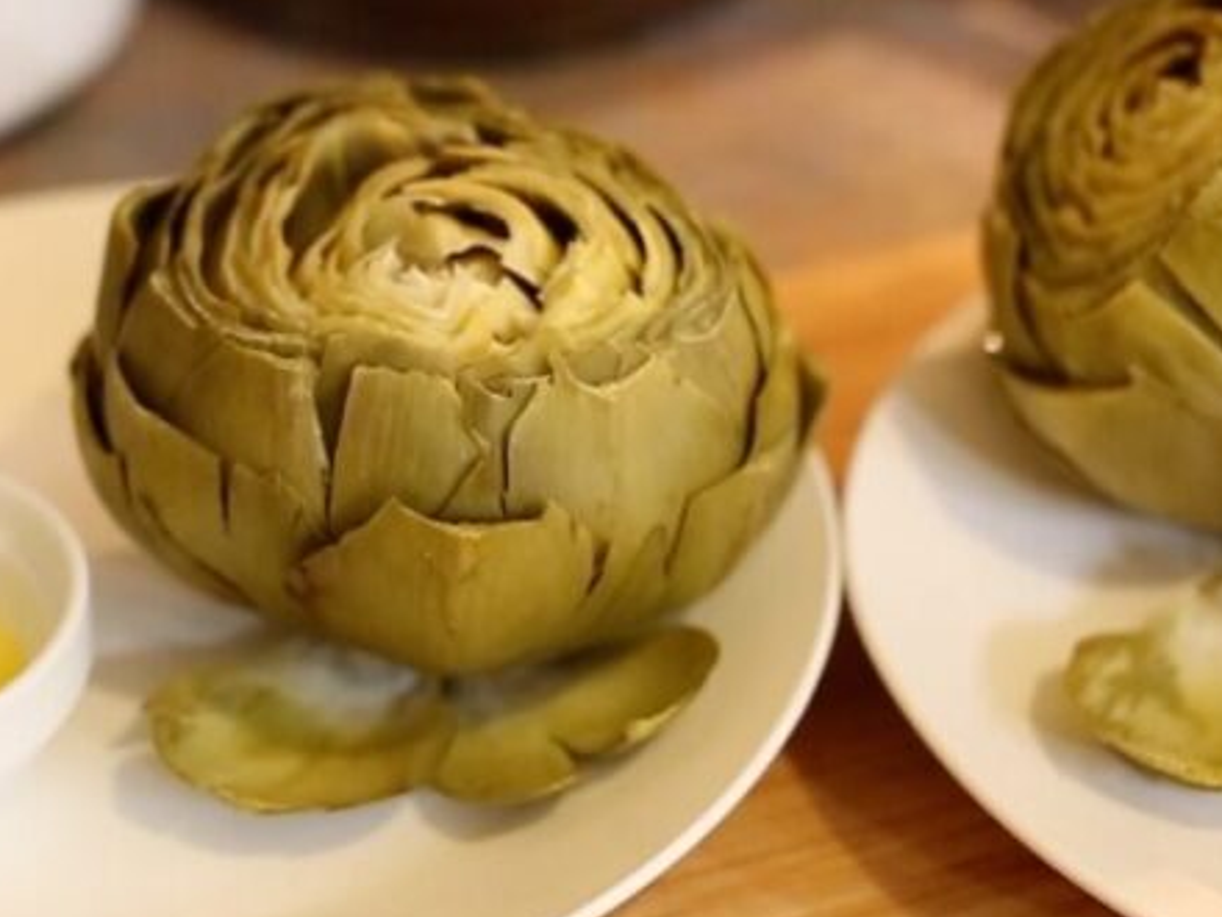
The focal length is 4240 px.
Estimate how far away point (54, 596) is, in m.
0.62
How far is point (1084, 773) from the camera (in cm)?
60.6
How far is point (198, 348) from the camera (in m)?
0.60
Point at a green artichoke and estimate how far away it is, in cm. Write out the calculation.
Pixel: (434, 440)
Endpoints: (367, 79), (495, 796)
Span in pixels = √((495 - 367)² + (796 - 79)²) = 728 px
Physical span ≈ 10.4 cm
Distance from the camera = focal length × physical span / span in pixels = 4240 × 10.4 / 728 = 60.6 cm
